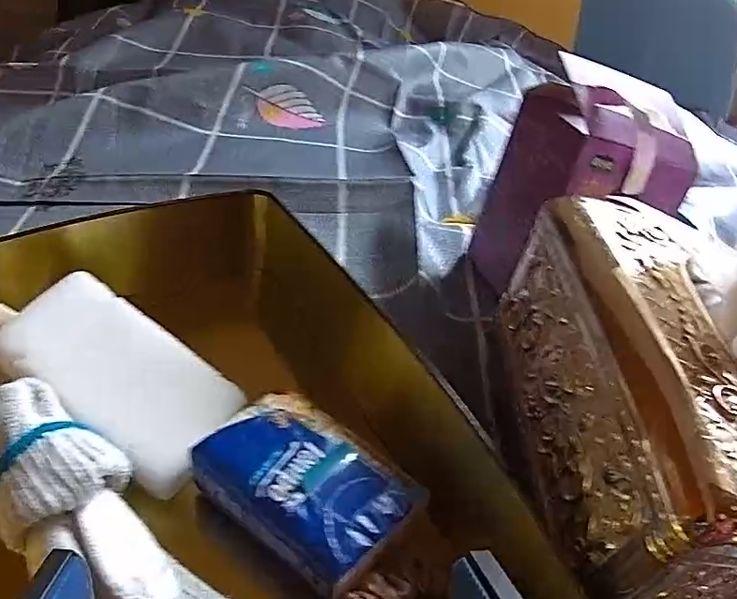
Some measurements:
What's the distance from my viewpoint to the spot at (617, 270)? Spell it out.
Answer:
twenty centimetres
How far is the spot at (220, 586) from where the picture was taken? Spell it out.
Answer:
eighteen centimetres
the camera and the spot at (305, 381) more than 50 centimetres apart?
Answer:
no
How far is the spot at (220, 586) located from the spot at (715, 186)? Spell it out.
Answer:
seventy-one centimetres
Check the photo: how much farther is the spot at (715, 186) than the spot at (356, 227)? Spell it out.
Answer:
twenty-six centimetres
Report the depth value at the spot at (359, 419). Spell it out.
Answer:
twenty-five centimetres
